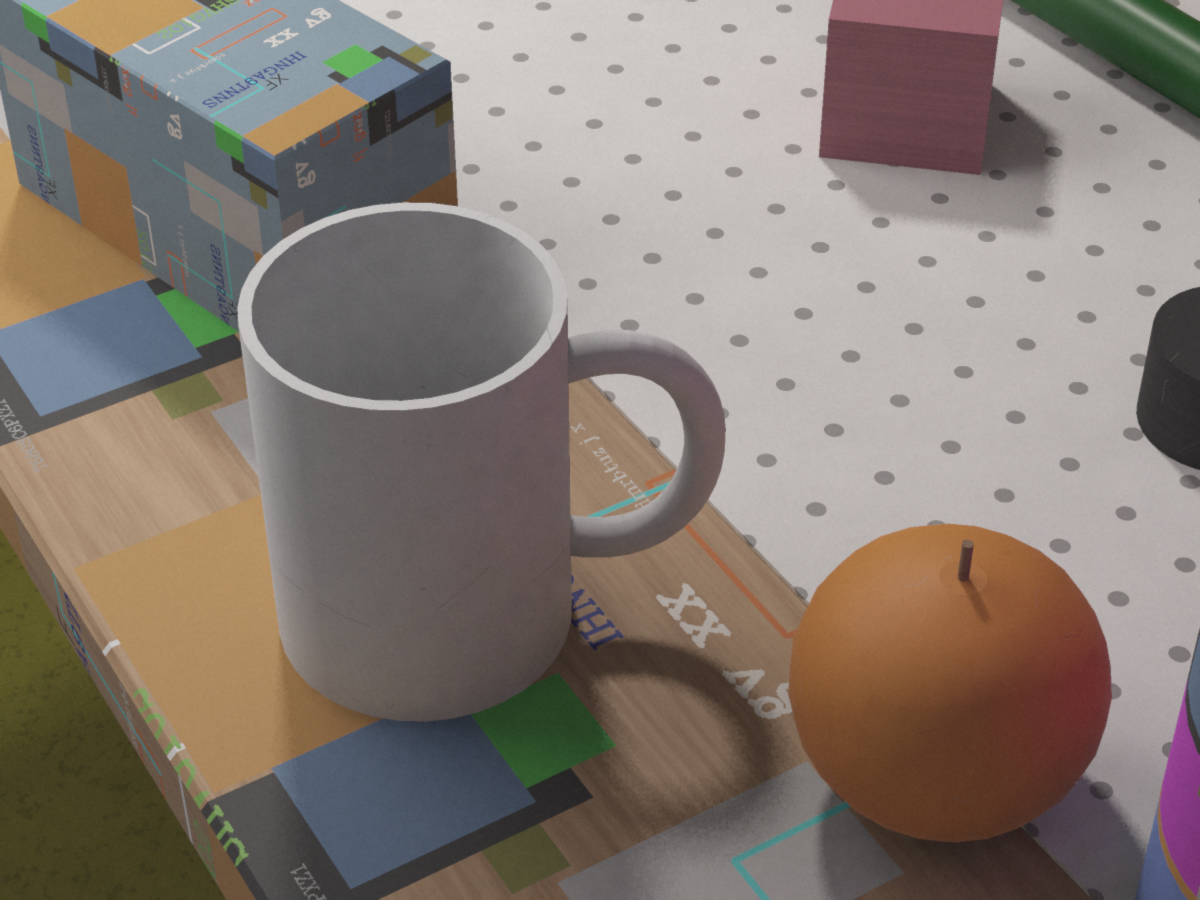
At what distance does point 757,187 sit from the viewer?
28.68 inches

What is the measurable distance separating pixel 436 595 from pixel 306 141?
5.62 inches

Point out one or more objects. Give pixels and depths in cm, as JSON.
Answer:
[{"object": "block", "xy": [909, 82], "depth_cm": 71.6}, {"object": "mug", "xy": [444, 486], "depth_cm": 52.4}]

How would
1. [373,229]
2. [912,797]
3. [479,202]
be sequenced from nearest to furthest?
[912,797] → [373,229] → [479,202]

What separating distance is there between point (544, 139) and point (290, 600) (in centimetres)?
22.9

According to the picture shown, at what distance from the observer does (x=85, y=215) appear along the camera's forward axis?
0.711 metres

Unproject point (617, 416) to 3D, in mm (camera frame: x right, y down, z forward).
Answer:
(5, -9, 654)

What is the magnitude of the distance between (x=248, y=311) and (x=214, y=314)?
156 mm

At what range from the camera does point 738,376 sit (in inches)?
26.15

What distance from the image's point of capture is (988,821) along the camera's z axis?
0.517m

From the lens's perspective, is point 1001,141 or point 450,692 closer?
point 450,692

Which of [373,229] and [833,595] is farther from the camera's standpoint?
[373,229]

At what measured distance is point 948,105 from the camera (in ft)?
2.357

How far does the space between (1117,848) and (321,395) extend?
8.06 inches

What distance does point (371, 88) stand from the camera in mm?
642

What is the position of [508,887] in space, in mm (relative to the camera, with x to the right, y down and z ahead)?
(-20, 97, 538)

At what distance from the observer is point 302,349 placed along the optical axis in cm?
57.0

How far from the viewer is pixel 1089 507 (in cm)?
62.6
